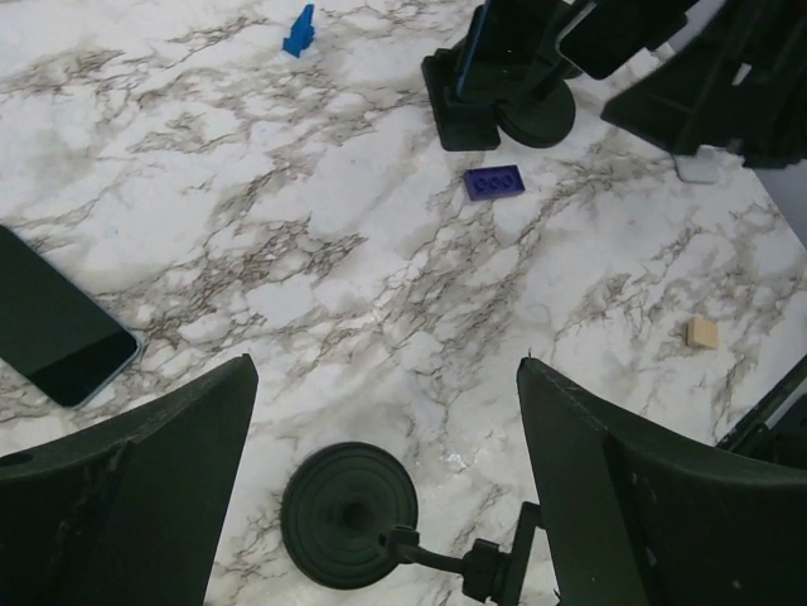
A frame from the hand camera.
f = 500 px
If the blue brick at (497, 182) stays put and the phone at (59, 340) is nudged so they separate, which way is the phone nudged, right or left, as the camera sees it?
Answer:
left
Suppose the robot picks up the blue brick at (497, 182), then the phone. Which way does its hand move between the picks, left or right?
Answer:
left
